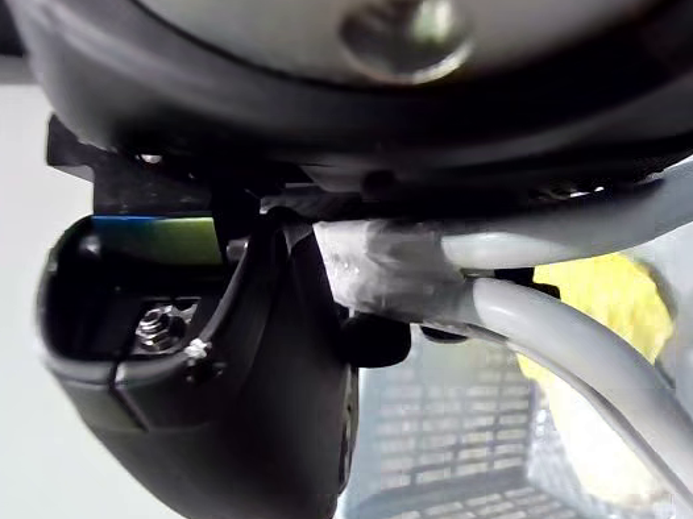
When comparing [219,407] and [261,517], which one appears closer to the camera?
[219,407]

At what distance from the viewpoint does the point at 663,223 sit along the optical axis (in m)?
0.062

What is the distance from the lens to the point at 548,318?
6.6 cm

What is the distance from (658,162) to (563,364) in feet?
0.116

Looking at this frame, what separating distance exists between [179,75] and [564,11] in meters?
0.042

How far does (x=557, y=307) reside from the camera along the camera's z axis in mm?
67

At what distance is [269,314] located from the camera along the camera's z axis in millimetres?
61

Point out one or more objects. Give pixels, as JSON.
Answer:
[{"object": "mesh", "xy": [602, 297]}]

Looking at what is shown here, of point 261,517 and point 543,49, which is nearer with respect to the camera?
point 543,49

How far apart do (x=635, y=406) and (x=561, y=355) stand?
0.017 m

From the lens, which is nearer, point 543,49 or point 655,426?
point 543,49

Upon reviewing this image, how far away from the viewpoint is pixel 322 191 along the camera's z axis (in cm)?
6.9

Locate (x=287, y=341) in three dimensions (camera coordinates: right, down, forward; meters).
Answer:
(-0.010, 0.014, 0.065)

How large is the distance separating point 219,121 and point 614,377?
7.3 cm

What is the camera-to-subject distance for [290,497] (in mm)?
76

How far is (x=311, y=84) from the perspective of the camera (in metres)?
0.047

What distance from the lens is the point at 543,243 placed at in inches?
2.52

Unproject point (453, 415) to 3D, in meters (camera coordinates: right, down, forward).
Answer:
(0.086, 0.125, 0.312)
